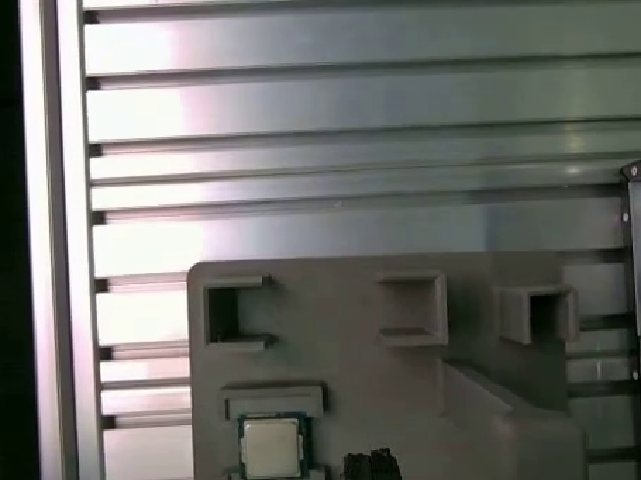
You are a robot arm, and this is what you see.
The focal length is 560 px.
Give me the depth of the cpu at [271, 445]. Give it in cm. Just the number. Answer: 31
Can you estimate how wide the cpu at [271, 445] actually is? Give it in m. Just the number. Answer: 0.04
